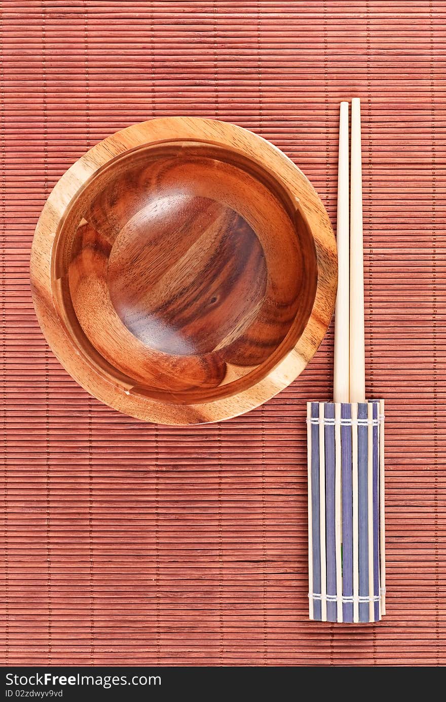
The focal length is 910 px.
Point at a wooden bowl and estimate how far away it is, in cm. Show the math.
Location: (185, 271)
Edges: (109, 138), (258, 404)
Span in pixels = sqrt((258 - 109)^2 + (404 - 138)^2) = 305 px
Physical span ≈ 13.6 cm
Distance from the camera = focal length * physical span / span in pixels = 910 * 13.6 / 305 = 40.6 cm
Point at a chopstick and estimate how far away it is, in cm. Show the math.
Location: (349, 264)
Edges: (349, 401), (354, 98)
Span in pixels = sqrt((354 - 349)^2 + (401 - 98)^2) = 303 px
Physical span ≈ 14.3 cm
Distance from the camera = focal length * physical span / span in pixels = 910 * 14.3 / 303 = 42.9 cm
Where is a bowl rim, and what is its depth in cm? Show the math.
Location: (296, 194)
Edges: (116, 409), (249, 131)
Span in pixels = sqrt((249 - 116)^2 + (409 - 131)^2) = 308 px
Physical span ≈ 13.1 cm
Distance from the camera = focal length * physical span / span in pixels = 910 * 13.1 / 308 = 38.7 cm
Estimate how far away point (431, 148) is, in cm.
44.8
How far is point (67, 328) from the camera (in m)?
0.395
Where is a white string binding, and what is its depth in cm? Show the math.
Location: (345, 422)
Edges: (306, 421), (382, 420)
Span in pixels = sqrt((382 - 306)^2 + (421 - 420)^2) = 76 px
Physical span ≈ 3.5 cm
Distance from the camera = focal length * physical span / span in pixels = 910 * 3.5 / 76 = 41.9 cm
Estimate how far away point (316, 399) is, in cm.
44.4
